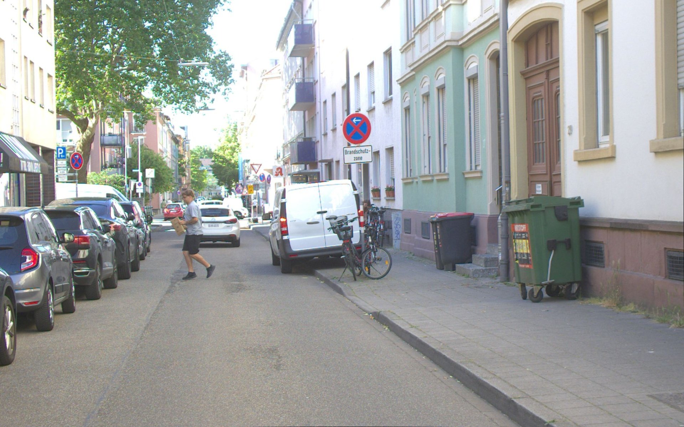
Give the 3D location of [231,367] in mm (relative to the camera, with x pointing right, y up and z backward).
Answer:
(-1011, -1471, -11398)

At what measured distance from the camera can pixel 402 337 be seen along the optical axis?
13.9 meters

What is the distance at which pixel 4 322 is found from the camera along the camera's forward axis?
11089mm

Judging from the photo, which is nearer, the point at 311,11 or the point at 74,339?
the point at 74,339

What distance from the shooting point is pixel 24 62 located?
1608 inches

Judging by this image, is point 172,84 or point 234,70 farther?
point 234,70

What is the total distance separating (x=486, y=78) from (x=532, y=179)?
4181 mm

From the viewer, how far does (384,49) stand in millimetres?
37402

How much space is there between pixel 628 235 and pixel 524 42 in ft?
19.0

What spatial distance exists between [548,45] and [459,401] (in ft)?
34.9

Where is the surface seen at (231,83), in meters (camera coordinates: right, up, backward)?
(-6.72, 7.81, -76.11)

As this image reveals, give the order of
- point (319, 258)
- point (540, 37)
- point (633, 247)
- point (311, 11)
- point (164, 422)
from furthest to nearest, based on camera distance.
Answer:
point (311, 11)
point (319, 258)
point (540, 37)
point (633, 247)
point (164, 422)

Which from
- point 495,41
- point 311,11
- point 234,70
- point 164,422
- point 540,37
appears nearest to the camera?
point 164,422

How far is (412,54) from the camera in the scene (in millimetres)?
32080

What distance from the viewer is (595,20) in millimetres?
16084

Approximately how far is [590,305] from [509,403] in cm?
643

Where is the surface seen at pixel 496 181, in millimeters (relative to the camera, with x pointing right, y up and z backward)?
(2860, 503, -22295)

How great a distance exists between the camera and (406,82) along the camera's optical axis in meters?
33.1

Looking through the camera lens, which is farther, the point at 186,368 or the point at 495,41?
the point at 495,41

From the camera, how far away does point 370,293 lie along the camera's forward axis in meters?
19.9

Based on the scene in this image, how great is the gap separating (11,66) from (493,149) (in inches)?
836

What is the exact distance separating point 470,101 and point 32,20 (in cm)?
2335

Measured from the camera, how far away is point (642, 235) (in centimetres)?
1428
